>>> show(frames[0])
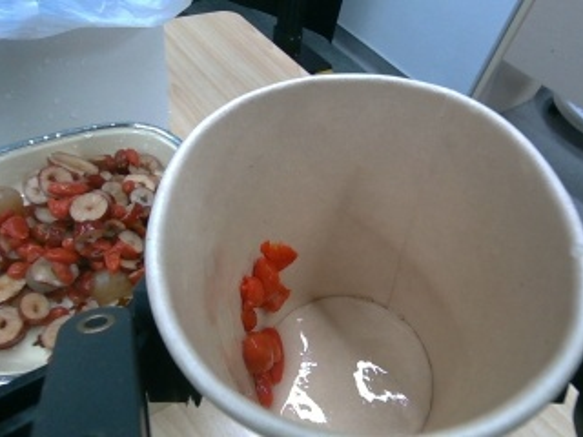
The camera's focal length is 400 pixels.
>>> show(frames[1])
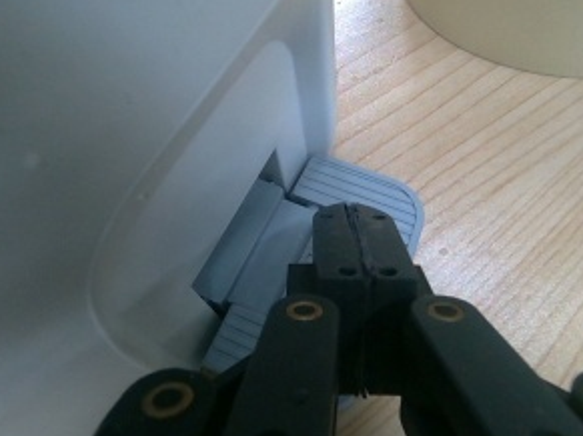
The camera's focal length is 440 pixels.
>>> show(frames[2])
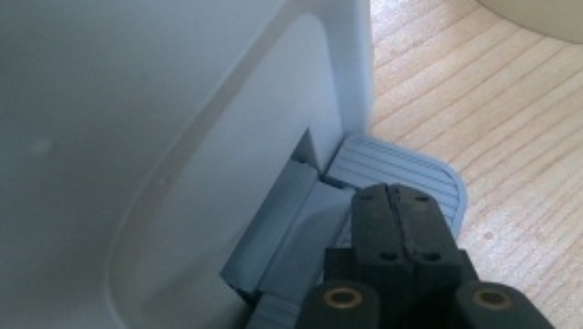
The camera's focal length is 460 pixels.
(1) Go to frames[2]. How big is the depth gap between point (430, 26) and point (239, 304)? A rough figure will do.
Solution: 68 millimeters
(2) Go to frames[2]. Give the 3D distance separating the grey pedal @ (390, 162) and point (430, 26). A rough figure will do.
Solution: 76 millimeters
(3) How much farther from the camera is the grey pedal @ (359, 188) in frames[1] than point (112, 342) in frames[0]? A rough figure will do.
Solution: 56 millimeters
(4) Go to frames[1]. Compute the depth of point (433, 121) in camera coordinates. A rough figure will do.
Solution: 151 millimeters
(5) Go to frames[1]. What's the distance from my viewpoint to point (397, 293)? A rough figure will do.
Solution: 76 millimeters
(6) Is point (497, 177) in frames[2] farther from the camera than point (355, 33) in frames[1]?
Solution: No
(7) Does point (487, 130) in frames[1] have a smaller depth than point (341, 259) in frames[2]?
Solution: No
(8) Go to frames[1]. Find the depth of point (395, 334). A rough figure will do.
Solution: 77 millimeters
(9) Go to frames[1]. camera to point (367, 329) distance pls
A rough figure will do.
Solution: 78 millimeters
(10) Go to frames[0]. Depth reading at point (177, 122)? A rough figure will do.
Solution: 456 millimeters
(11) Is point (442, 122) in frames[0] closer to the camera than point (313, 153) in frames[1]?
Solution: Yes
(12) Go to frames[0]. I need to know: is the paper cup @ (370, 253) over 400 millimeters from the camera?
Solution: No
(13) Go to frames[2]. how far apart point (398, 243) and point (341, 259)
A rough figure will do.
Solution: 12 millimeters
